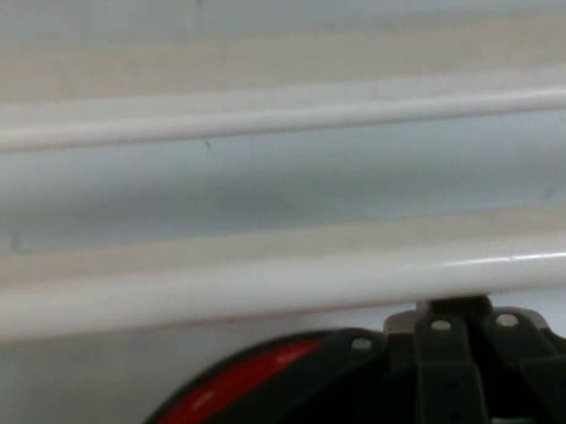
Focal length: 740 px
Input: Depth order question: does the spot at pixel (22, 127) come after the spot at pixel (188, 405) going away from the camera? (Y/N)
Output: N
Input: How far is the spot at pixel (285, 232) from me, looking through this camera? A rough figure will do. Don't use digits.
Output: Seven inches
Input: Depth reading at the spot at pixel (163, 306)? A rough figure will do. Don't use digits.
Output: Six inches
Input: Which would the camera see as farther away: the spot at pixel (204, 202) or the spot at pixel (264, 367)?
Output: The spot at pixel (204, 202)
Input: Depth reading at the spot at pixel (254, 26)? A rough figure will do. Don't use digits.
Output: Twelve inches
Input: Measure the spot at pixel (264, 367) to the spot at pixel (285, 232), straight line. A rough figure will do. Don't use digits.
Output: Two inches
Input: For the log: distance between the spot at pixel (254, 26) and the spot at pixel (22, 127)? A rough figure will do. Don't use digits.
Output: Six inches
